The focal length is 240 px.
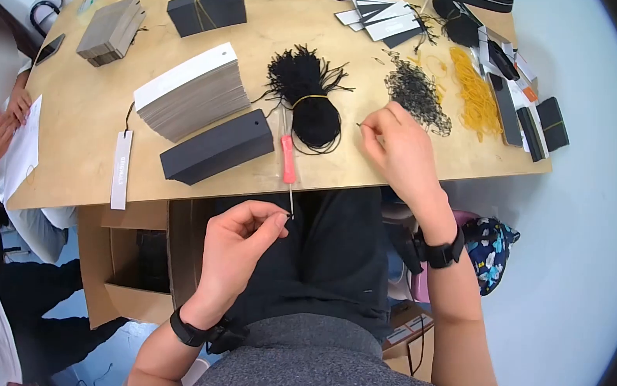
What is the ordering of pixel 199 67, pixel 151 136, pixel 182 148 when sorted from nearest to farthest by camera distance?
pixel 199 67 → pixel 182 148 → pixel 151 136

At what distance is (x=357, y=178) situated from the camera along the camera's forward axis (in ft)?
1.059

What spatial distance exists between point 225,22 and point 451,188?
3.351 feet

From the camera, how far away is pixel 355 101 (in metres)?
0.332

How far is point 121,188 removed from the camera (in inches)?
11.05

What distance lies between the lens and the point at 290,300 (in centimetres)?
40.7

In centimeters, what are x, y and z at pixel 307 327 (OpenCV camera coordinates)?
(0.3, 21.9, 34.6)

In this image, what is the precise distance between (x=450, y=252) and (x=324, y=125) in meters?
0.233

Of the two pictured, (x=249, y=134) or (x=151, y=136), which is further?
(x=151, y=136)

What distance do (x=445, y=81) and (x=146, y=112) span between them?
0.475 metres

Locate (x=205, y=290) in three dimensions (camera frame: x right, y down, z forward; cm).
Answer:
(-10.7, 10.4, 22.1)

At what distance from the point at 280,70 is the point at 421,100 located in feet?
0.766

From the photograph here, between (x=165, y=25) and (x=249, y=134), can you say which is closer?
(x=249, y=134)

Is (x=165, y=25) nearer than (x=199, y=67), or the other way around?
(x=199, y=67)

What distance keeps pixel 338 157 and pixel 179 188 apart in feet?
0.742

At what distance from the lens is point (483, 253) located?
502 mm

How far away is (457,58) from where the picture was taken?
36.3 centimetres

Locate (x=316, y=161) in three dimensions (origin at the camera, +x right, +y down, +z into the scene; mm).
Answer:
(11, -42, 316)

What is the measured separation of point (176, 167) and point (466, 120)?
0.462 meters

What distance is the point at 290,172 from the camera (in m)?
0.309

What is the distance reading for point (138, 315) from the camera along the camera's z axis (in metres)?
0.628

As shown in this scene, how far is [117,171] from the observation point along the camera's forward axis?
28.2 cm

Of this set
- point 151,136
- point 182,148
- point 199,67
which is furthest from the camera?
point 151,136
